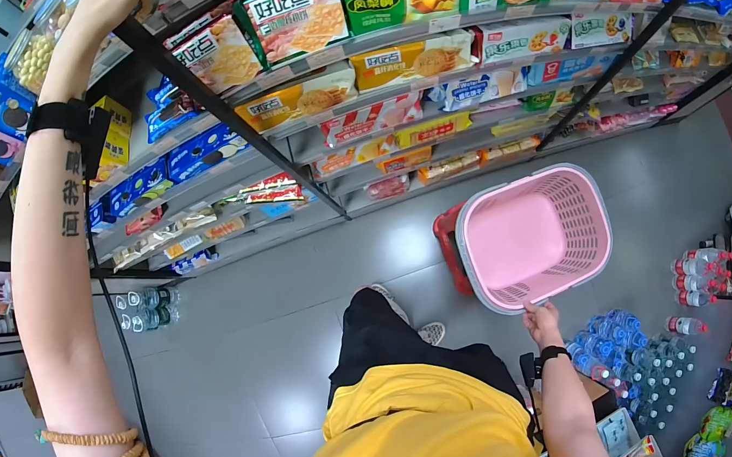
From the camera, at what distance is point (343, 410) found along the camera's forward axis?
51.5 centimetres

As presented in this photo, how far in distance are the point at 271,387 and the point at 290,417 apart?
0.625 feet

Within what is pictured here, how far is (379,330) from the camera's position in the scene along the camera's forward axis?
2.159 feet

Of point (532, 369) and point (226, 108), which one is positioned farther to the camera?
point (532, 369)

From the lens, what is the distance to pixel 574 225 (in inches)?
34.49

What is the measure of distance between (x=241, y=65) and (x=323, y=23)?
0.131m

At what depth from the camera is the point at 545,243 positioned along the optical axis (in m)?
0.981

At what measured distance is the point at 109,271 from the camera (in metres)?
0.997

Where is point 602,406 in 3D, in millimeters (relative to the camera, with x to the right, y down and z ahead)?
(932, 719, 949)

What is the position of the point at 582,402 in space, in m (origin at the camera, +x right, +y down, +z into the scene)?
(0.344, 0.284, 0.403)

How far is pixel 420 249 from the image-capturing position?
5.421 ft

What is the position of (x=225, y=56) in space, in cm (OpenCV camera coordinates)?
(-20.4, -24.1, 39.9)

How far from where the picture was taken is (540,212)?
38.37 inches

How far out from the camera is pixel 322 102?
59.0 cm

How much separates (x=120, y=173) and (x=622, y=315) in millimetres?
1967

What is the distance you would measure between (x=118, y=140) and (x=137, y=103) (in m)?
0.100

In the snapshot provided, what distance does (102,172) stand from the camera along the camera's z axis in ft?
1.559

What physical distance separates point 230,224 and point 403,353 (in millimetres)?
856

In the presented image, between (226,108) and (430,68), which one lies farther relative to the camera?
(430,68)

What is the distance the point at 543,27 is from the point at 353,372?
77.1cm
